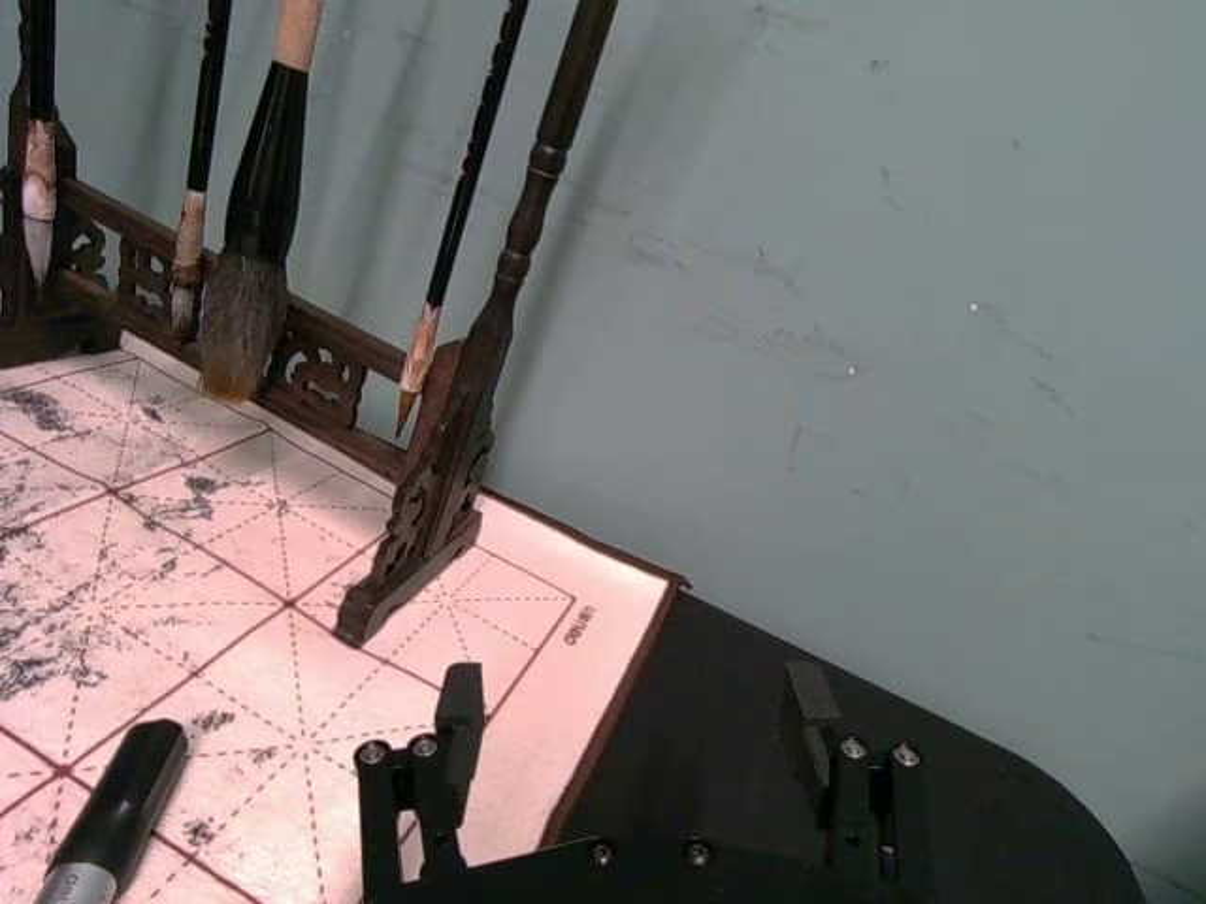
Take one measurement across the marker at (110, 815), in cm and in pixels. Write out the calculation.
True size ≈ 1.9 cm
Endpoints: (87, 803), (148, 836)
Apparent size = √((148 - 87)² + (836 - 803)²) = 69 px
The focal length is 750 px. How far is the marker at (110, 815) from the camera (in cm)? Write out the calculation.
Depth = focal length × true size / apparent size = 750 × 1.9 / 69 = 20.7 cm
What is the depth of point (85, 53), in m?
0.443
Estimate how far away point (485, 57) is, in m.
0.374
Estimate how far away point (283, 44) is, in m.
0.265
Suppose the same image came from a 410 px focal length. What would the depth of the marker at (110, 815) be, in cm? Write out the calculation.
Depth = focal length × true size / apparent size = 410 × 1.9 / 69 = 11.3 cm
